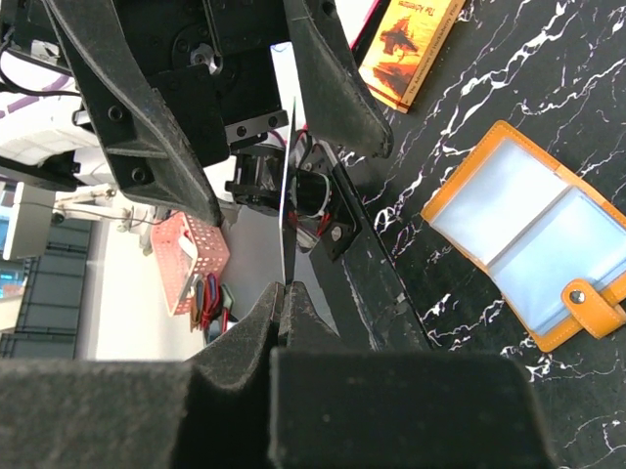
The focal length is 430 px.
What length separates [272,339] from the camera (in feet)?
0.293

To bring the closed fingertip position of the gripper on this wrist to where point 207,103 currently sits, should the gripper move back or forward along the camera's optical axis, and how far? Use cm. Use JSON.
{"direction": "forward", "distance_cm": 6.6}

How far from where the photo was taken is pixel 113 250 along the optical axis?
2704 mm

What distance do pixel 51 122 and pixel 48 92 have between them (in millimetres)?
29

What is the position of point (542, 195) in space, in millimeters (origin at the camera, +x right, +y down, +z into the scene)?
(174, -29, 323)

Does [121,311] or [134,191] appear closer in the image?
[134,191]

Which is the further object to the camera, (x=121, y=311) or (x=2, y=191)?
(x=2, y=191)

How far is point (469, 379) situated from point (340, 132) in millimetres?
188

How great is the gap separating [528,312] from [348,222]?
10.82 inches

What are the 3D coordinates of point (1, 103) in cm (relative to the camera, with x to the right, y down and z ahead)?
(-33.1, -14.0, 44.2)

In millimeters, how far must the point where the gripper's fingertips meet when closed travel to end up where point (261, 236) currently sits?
661

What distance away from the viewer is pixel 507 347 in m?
0.342

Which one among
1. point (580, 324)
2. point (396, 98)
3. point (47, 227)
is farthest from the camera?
point (47, 227)

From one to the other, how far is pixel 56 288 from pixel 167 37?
2.649m

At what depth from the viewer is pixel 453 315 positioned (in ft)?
1.292

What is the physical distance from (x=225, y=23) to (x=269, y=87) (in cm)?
4.3

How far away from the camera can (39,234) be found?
104.0 cm

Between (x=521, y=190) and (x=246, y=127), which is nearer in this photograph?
(x=246, y=127)

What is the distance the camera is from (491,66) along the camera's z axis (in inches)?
15.97

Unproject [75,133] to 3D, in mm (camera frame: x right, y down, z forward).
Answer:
(-220, -94, 388)

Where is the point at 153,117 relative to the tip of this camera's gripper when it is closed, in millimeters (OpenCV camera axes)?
(-50, -63, 10)

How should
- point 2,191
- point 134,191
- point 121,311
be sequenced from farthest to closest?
1. point 2,191
2. point 121,311
3. point 134,191

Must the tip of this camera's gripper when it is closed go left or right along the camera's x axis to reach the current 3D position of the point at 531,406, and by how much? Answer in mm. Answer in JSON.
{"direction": "right", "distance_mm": 26}

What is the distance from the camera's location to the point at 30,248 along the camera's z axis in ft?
3.284

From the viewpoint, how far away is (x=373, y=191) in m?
0.529

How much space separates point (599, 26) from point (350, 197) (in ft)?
1.049

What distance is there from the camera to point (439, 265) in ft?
1.372
